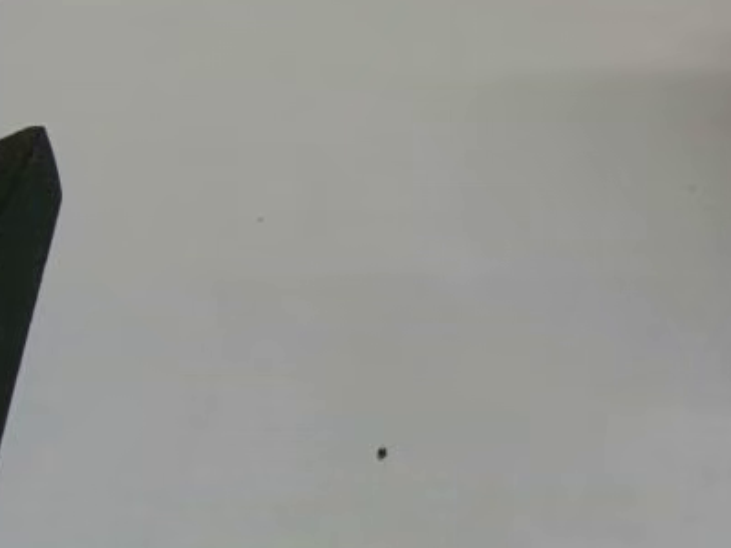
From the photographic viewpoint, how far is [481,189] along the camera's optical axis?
46.0 centimetres

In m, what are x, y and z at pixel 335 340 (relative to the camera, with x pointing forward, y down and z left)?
(0.404, 0.022, 0.010)

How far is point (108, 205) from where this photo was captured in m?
0.463

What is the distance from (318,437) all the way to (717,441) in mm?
124

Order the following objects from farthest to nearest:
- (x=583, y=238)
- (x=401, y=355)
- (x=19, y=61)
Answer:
1. (x=19, y=61)
2. (x=583, y=238)
3. (x=401, y=355)

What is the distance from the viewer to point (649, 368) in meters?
0.387

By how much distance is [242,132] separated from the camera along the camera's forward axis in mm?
494

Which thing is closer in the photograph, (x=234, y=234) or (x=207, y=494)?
(x=207, y=494)

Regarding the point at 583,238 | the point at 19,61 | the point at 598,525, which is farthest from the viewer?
the point at 19,61

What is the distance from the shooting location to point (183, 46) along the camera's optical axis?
1.785 ft

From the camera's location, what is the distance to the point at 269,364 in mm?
398

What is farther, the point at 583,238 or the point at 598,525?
the point at 583,238

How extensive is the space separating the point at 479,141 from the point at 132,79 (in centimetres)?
16.0

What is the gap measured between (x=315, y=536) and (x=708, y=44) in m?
0.307

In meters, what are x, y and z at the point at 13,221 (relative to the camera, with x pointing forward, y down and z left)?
(0.110, -0.005, 0.032)

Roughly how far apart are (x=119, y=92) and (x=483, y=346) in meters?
0.216

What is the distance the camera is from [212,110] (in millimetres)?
506

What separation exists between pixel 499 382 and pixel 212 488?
9.7cm

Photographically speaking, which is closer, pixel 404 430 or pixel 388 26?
pixel 404 430

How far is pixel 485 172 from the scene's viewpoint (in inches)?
18.40

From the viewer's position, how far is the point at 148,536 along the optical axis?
0.351 meters

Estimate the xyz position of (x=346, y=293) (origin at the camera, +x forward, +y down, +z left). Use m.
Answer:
(0.420, 0.006, 0.006)

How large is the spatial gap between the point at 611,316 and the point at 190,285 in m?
0.149
